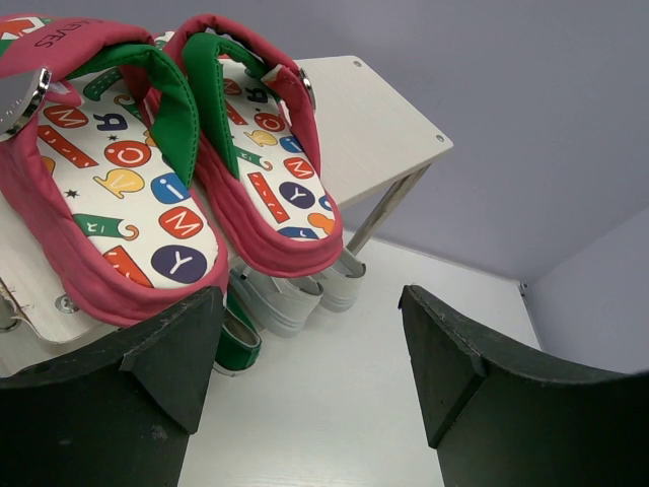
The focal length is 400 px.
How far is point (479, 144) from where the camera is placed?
70.5 cm

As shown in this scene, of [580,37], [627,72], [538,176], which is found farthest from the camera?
[538,176]

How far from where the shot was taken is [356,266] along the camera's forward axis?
601 millimetres

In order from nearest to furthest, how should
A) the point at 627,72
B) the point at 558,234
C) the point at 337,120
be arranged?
the point at 337,120, the point at 627,72, the point at 558,234

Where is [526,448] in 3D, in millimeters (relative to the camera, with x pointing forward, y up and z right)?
(63, -32, 32)

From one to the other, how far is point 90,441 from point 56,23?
0.239m

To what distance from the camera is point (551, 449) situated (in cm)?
5.8

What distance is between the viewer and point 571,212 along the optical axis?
2.732ft

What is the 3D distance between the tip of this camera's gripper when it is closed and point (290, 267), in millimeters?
102

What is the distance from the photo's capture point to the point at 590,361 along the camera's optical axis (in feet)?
2.748

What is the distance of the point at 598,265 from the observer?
87.6 cm

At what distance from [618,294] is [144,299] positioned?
948 millimetres

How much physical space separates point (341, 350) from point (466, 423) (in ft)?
1.953

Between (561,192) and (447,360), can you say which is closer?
(447,360)

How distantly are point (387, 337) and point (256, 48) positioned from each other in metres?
0.566

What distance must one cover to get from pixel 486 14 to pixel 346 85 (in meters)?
0.238

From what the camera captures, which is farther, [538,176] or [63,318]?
[538,176]

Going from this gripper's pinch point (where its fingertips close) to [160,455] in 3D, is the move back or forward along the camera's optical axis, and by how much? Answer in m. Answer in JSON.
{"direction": "back", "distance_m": 0.055}

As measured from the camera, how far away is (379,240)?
0.880 meters

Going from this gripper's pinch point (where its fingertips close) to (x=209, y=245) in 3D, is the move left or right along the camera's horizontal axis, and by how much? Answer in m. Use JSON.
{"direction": "left", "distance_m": 0.057}

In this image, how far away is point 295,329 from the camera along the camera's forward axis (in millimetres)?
544

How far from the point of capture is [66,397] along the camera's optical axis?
0.061 meters

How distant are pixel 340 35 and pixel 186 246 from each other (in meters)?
0.475

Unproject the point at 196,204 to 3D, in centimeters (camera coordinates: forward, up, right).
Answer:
(22.6, 2.6, -7.5)

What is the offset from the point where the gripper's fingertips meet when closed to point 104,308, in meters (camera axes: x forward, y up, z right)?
(0.037, -0.012, -0.100)

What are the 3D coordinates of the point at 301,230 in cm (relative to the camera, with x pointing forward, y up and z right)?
(24.9, 1.1, -1.6)

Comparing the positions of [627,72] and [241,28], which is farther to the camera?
[627,72]
